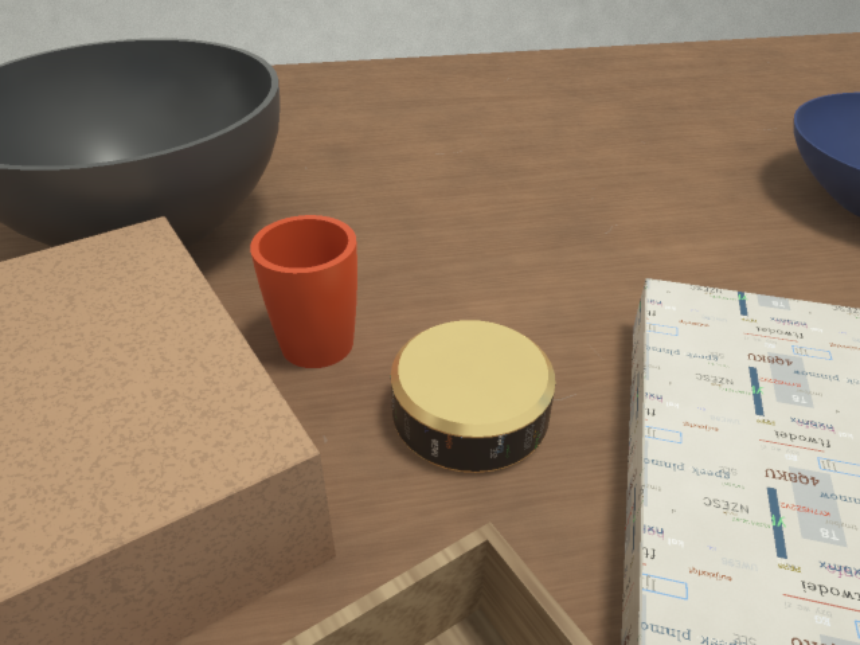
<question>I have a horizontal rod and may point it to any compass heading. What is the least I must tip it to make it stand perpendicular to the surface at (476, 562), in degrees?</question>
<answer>Roughly 0°</answer>
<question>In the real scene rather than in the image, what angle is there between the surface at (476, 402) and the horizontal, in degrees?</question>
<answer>Roughly 0°</answer>
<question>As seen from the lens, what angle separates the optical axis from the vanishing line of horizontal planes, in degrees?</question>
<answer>Roughly 40°</answer>
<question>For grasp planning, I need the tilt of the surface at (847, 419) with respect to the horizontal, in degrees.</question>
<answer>Roughly 0°</answer>
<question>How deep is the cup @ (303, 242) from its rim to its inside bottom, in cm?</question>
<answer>Roughly 7.1 centimetres</answer>
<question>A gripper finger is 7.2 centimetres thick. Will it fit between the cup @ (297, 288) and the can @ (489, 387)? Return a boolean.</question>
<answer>False</answer>
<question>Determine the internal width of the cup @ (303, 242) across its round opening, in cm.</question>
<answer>Roughly 4.8 centimetres</answer>
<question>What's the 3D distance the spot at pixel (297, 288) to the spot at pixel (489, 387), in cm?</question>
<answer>Roughly 11.2 centimetres</answer>
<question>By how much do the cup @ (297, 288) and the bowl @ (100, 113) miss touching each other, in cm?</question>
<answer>Roughly 5.5 centimetres</answer>
